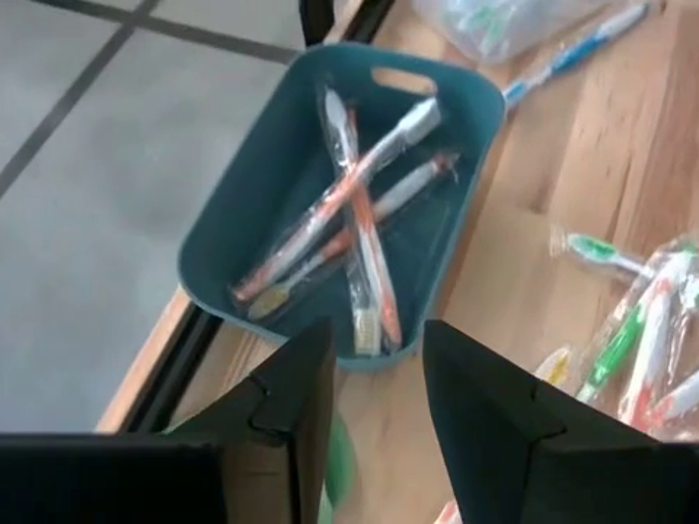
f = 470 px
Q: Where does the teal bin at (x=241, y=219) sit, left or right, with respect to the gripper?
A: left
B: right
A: A
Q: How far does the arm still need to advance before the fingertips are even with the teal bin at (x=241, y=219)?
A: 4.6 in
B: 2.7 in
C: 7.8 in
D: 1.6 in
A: C
